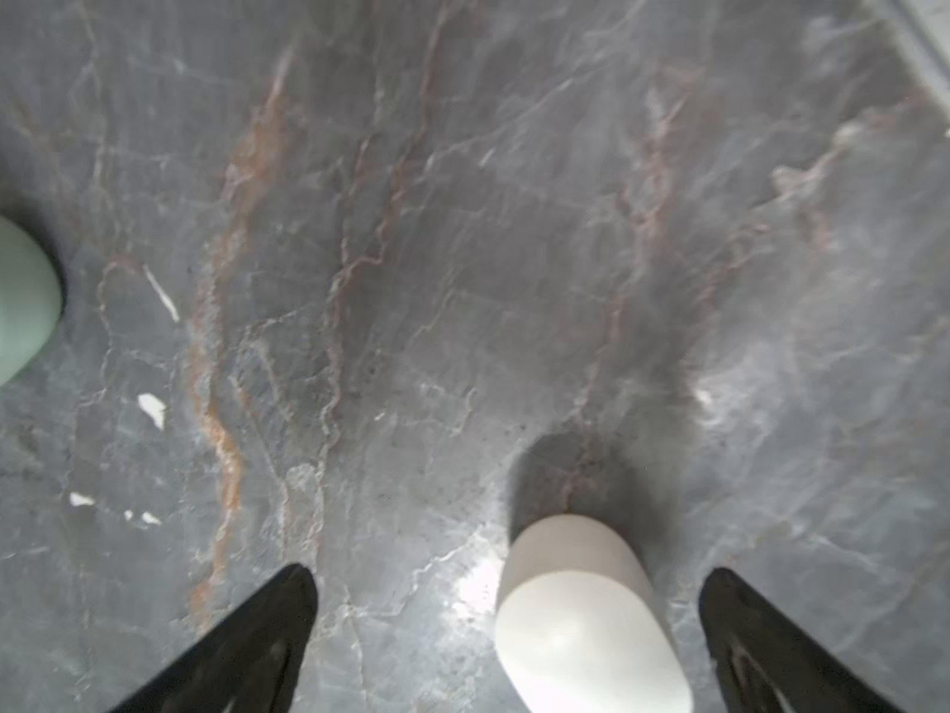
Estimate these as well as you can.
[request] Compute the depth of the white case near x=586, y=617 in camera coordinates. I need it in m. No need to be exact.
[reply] Approx. 0.09 m
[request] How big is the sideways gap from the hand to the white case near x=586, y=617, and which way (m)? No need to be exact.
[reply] 0.02 m to the right
